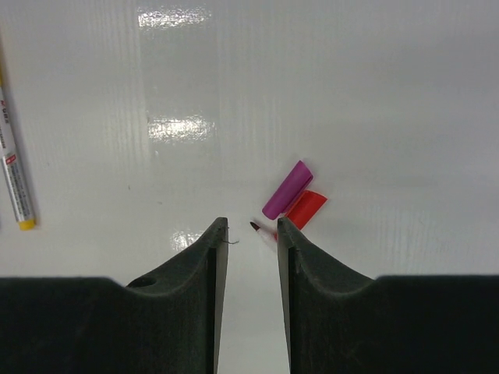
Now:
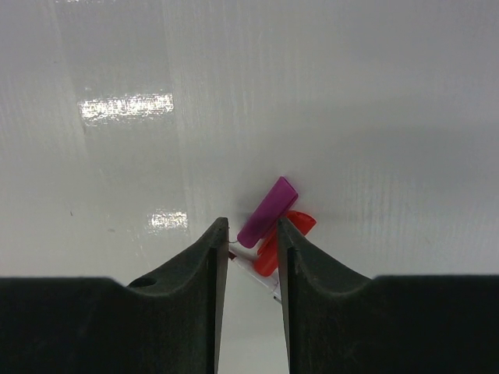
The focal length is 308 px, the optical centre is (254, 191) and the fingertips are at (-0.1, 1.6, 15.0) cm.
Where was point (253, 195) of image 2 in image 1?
[277, 175]
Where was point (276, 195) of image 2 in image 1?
[295, 176]
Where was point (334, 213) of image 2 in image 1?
[343, 193]
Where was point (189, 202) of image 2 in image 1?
[225, 182]
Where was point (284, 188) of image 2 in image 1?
[302, 171]
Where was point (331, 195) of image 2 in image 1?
[340, 178]
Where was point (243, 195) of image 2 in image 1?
[269, 175]
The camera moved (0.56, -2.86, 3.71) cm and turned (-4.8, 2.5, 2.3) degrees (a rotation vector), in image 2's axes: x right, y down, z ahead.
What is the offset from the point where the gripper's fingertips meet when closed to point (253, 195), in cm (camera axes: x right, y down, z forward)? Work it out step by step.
In image 1: (277, 175)
Lens distortion: small
Without the rotation = (277, 175) rotated by (4.8, -2.5, -2.3) degrees = (262, 148)
Disparity in y = 148 - 195 = -47 px
Pixels from centre = 148 - 191 = -43 px
Depth = (focal length · move down - pixels from centre · move ahead) / disparity = (308 · (-2.86) - (-43) · 3.71) / (-47) = (-880.88 - (-159.53)) / (-47) = -721.35 / (-47) = 15.3 cm
Right of the camera = (x - centre x) · depth / focal length = (253 - 254) · 15.3 / 308 = 0.0 cm
Down from the camera = (y - centre y) · depth / focal length = (195 - 191) · 15.3 / 308 = 0.2 cm
Offset = (right, down, depth) - fingertips = (0.0, 0.2, 15.3) - (-0.1, 1.6, 15.0) = (0.1, -1.4, 0.3) cm
Between the fingers? maybe
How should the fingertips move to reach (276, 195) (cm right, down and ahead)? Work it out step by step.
In image 1: (295, 176)
Lens distortion: small
Without the rotation = (295, 176) rotated by (4.8, -2.5, -2.3) degrees = (281, 149)
Disparity in y = 149 - 195 = -46 px
Pixels from centre = 149 - 191 = -42 px
Depth = (focal length · move down - pixels from centre · move ahead) / disparity = (308 · (-2.86) - (-42) · 3.71) / (-46) = (-880.88 - (-155.82)) / (-46) = -725.06 / (-46) = 15.8 cm
Right of the camera = (x - centre x) · depth / focal length = (276 - 254) · 15.8 / 308 = 1.1 cm
Down from the camera = (y - centre y) · depth / focal length = (195 - 191) · 15.8 / 308 = 0.2 cm
Offset = (right, down, depth) - fingertips = (1.1, 0.2, 15.8) - (-0.1, 1.6, 15.0) = (1.2, -1.4, 0.8) cm
Between the fingers? no
